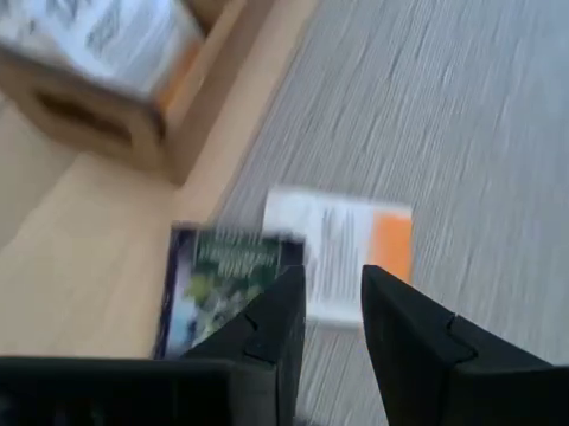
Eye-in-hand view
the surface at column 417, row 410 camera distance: 6.9 cm
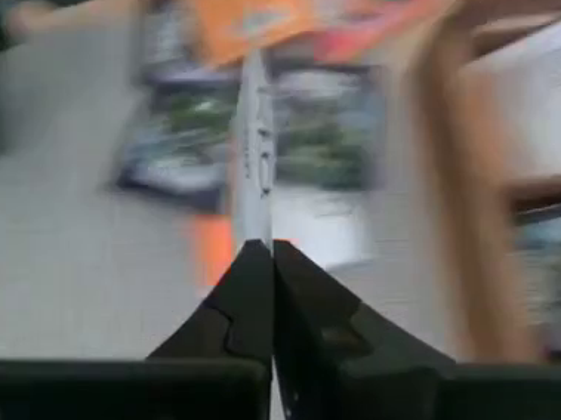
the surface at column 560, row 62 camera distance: 20.6 cm
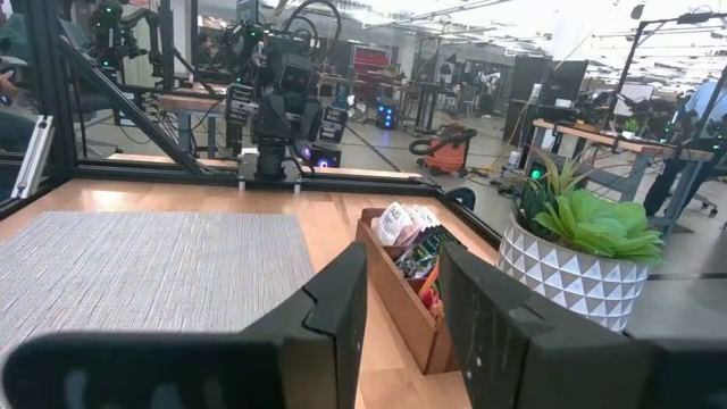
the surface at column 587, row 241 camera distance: 32.2 cm
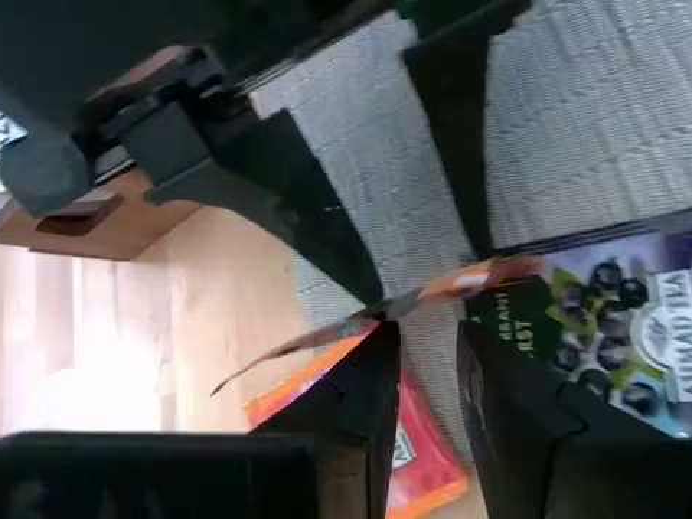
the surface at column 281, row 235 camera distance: 15.0 cm
